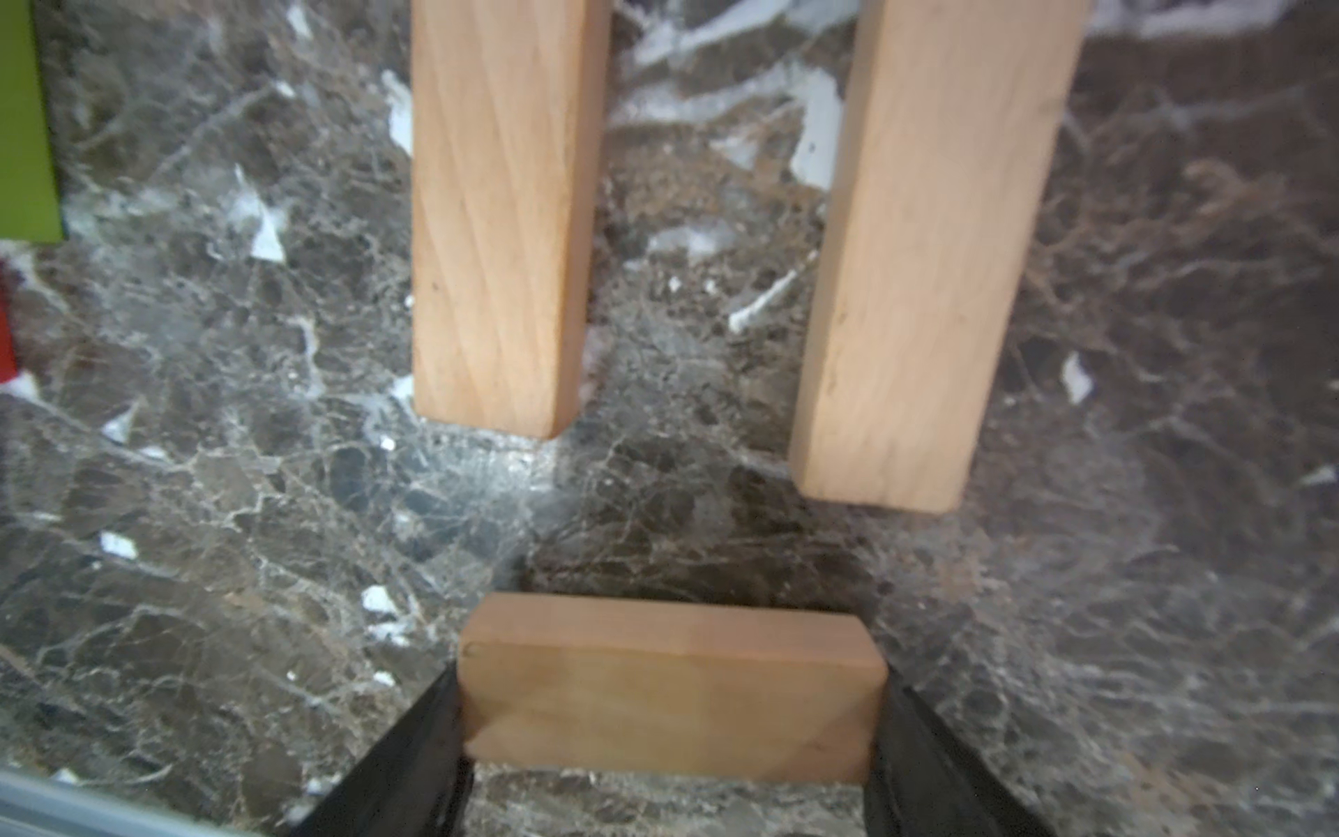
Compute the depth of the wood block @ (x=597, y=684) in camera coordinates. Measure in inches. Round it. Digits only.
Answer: 3
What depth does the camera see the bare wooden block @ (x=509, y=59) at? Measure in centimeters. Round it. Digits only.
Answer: 7
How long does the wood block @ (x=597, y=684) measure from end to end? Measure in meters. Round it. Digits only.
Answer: 0.07
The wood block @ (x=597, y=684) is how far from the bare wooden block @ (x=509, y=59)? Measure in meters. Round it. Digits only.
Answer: 0.09
